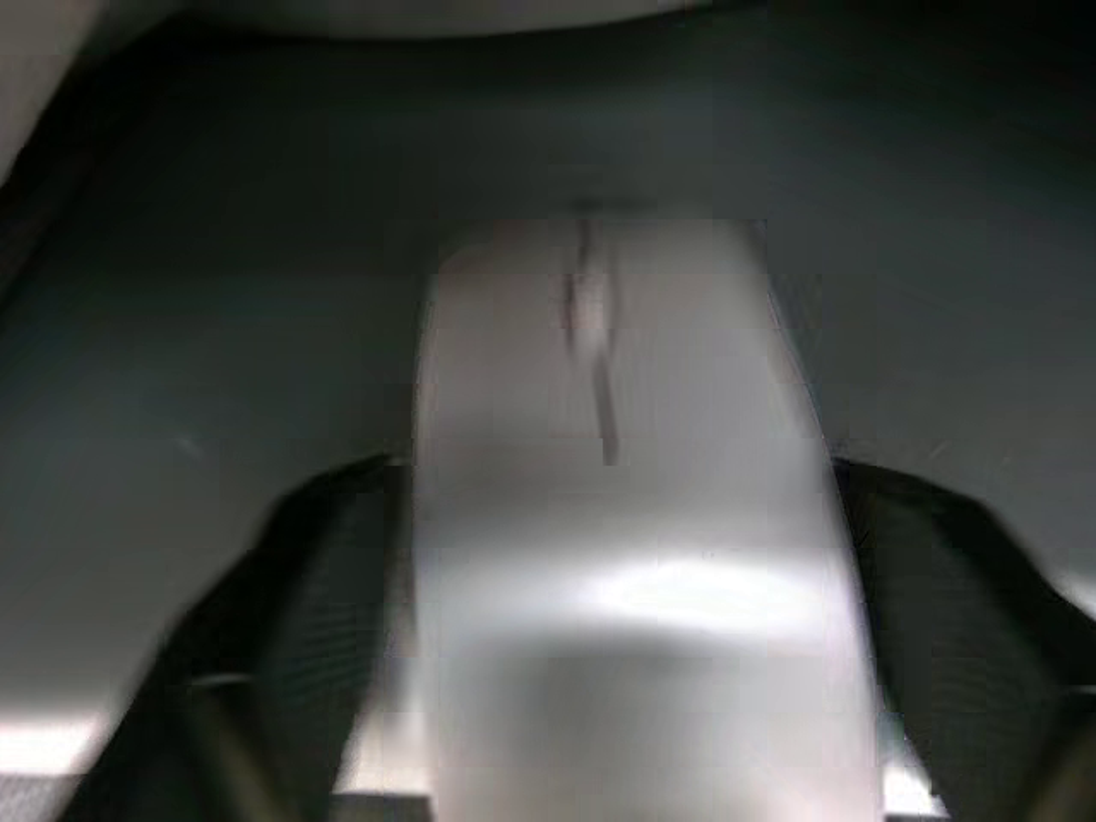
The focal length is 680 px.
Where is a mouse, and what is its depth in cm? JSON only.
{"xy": [644, 637], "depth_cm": 7.7}
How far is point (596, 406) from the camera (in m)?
0.09
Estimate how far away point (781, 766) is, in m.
0.07
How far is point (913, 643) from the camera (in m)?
0.08
